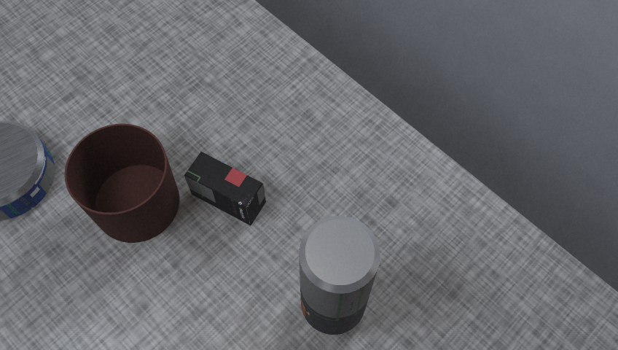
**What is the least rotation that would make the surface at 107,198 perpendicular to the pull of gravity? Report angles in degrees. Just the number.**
0

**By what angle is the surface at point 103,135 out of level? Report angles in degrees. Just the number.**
88

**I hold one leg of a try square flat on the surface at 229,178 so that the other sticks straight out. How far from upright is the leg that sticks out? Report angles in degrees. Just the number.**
0

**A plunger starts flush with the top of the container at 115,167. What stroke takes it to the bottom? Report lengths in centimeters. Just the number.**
6.8

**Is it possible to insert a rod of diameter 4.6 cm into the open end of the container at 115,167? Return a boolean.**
True

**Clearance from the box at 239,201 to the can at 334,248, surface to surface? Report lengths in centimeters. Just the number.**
7.3

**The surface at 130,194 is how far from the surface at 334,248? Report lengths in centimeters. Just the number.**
24.1

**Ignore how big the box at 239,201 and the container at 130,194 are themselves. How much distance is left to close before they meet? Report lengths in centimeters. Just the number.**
1.0

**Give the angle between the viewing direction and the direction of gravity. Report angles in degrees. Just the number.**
26

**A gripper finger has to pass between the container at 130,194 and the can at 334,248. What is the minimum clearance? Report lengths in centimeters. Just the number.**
13.0

